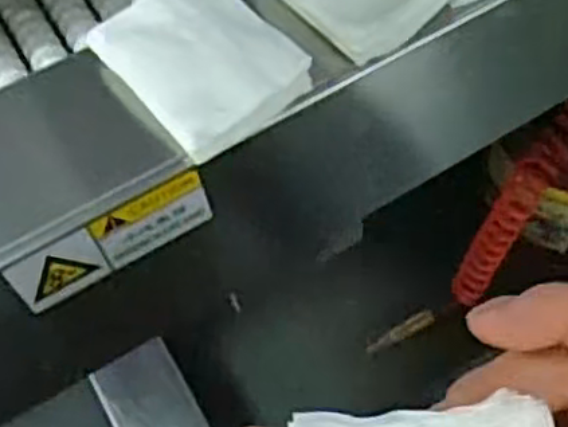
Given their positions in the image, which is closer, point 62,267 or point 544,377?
point 544,377

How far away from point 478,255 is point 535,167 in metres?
0.156

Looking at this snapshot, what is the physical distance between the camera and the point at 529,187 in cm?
114.2

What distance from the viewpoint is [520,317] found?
0.244 meters

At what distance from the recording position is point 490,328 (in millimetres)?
248

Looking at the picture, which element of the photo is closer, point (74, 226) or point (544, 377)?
point (544, 377)

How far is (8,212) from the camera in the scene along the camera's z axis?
1.890 ft

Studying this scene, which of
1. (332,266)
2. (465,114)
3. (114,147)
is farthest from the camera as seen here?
(465,114)

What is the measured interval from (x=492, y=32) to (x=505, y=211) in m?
0.240

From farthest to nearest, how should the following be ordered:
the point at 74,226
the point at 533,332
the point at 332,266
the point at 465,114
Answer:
the point at 465,114, the point at 332,266, the point at 74,226, the point at 533,332

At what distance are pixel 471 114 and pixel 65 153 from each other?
659 millimetres

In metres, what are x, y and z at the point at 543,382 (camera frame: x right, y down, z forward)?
(0.075, 0.049, 0.258)

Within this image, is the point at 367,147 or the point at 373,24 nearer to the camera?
the point at 373,24

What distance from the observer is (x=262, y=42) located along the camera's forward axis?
17.92 inches

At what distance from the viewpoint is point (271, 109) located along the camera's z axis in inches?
17.54

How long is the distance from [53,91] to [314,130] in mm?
463

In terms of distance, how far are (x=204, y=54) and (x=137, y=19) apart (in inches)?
1.72

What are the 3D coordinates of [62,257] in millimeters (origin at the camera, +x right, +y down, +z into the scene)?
(-108, 21, 452)

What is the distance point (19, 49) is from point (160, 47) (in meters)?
0.163

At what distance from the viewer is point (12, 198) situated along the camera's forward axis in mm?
570

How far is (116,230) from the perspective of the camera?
457 mm

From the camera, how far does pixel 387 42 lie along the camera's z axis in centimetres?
46.4

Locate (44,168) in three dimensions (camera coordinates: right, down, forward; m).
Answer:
(-0.147, -0.028, 0.565)
